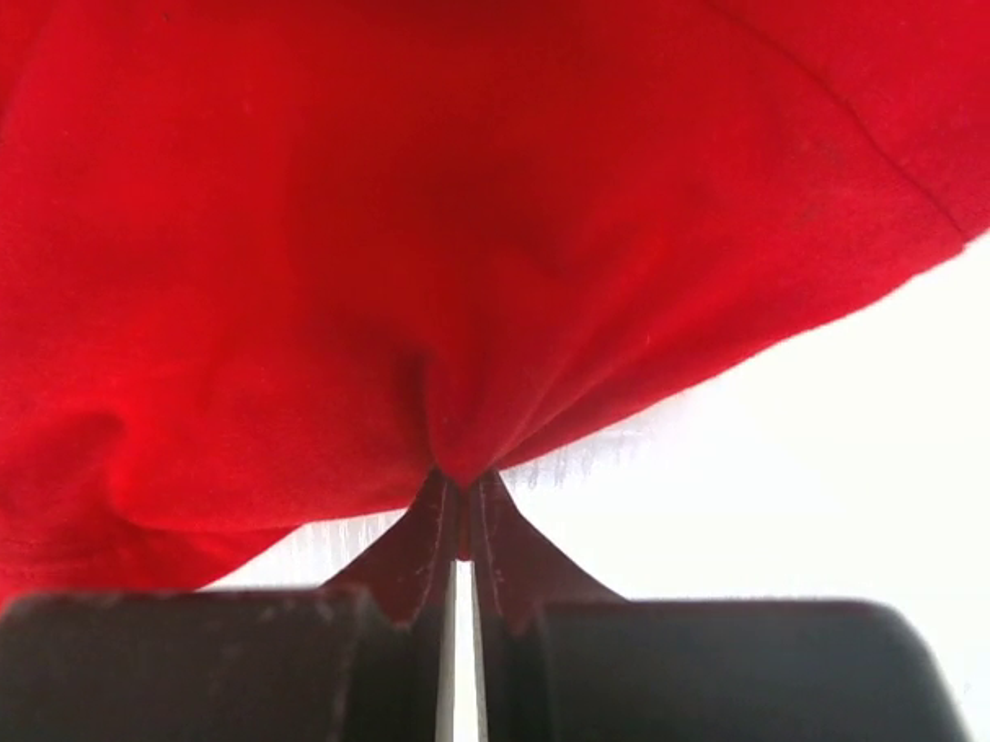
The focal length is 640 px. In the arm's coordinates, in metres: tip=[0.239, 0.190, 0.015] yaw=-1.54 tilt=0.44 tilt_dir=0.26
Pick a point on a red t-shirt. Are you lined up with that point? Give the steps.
Red t-shirt: pixel (437, 245)
Going straight down, the gripper lands at: (465, 467)
Gap right in the picture ~ -0.004 m
Gap up in the picture ~ 0.054 m
Picture right, in the arm's axes = (cos(yaw), sin(yaw)) = (cos(-1.54), sin(-1.54)) = (0.031, -1.000)
Picture up, in the arm's axes = (-sin(yaw), cos(yaw)) = (1.000, 0.031)
Move = gap right * picture right + gap up * picture up = -0.004 * (0.031, -1.000) + 0.054 * (1.000, 0.031) = (0.054, 0.006) m
Goal = tip + move = (0.239, 0.190) + (0.054, 0.006) = (0.293, 0.196) m
Distance to move = sqrt(0.054**2 + 0.006**2) = 0.054 m
Lined up (within 0.02 m)? 0.054 >= 0.02, so no
